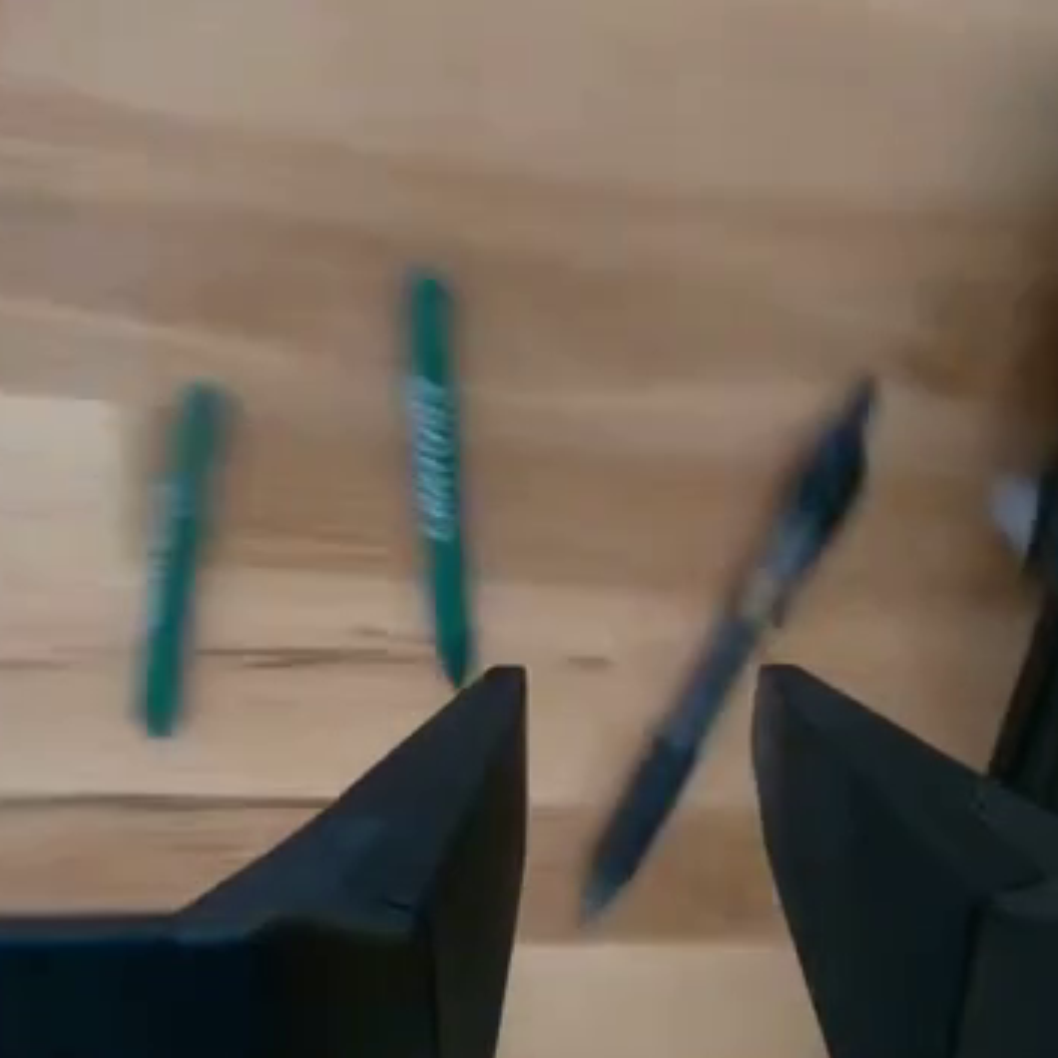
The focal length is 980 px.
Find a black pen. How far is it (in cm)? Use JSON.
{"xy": [743, 635], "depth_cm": 21.9}
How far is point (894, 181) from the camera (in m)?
0.18
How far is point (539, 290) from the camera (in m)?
0.18
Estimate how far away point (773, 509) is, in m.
0.21
